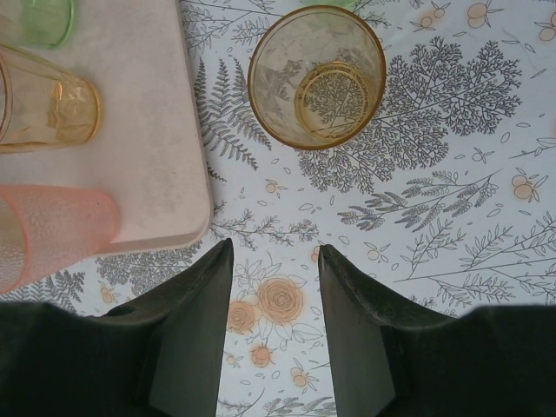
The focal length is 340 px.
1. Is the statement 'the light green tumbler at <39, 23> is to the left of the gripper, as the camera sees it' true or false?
true
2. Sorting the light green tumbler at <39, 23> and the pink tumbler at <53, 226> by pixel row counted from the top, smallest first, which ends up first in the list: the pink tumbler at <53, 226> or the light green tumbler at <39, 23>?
the light green tumbler
